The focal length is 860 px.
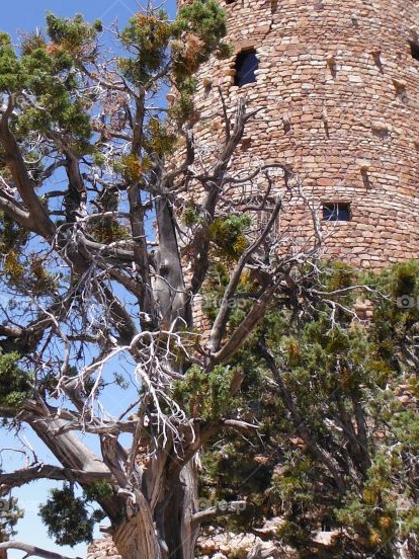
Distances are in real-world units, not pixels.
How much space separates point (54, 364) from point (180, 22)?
10.3 feet

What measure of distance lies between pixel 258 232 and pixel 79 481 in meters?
3.09

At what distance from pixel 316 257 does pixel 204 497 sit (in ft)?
13.1

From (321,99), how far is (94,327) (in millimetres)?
10430

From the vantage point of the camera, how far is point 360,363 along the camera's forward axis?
9339 millimetres

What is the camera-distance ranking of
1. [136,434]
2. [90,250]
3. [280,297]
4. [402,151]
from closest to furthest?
[136,434], [90,250], [280,297], [402,151]

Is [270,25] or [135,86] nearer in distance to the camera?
[135,86]

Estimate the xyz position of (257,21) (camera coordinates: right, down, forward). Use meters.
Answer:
(1.00, -5.36, 17.61)

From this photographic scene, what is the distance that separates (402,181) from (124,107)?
32.6 feet

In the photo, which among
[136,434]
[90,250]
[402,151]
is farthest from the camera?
[402,151]

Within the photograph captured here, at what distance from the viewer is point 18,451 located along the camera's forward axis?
21.8 feet

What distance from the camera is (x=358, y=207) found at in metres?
16.1

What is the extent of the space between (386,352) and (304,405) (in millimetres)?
1235

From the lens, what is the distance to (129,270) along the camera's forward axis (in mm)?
7957

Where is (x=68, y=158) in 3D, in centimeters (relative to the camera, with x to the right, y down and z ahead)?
(-127, -109, 765)

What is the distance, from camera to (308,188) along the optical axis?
45.2ft

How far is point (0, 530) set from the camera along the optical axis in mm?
8001

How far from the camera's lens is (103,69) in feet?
25.5

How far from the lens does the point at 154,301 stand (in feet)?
24.9

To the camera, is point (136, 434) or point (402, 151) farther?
point (402, 151)

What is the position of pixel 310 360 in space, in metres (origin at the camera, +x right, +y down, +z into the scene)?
(1.09, 0.86, 9.32)

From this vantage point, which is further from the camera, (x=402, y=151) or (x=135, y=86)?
(x=402, y=151)

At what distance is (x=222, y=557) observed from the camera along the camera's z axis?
579 inches
